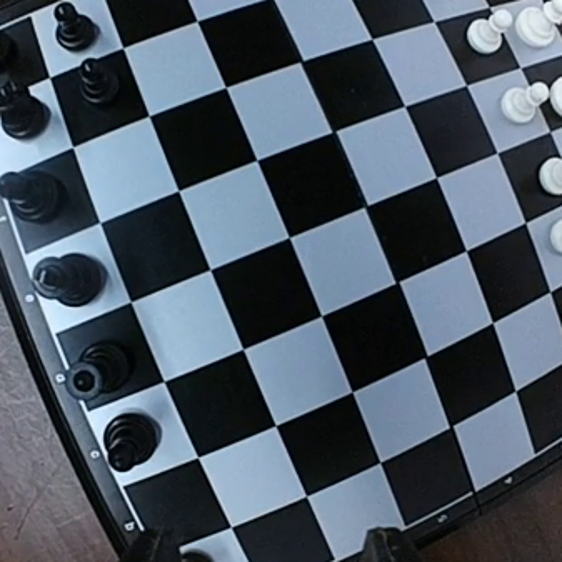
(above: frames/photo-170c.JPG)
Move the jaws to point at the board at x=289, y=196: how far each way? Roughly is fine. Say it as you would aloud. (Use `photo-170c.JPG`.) right one centimetre; up two centimetres
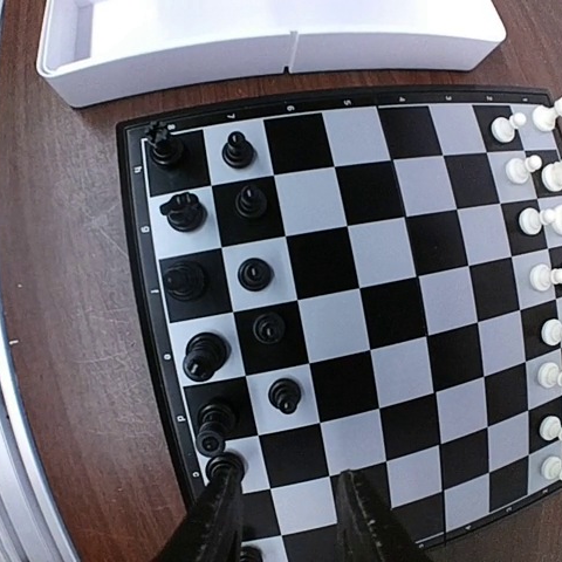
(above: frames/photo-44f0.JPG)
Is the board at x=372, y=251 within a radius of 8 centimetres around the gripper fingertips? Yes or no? no
